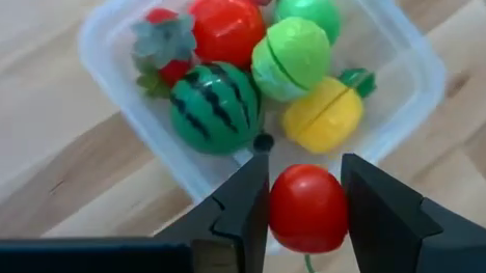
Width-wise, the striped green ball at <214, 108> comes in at 55mm.
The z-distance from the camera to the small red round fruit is 93mm.
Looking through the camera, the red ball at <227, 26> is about 218mm away.
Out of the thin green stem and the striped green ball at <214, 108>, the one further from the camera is the thin green stem.
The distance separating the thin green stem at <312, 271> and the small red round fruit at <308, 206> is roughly 190mm.
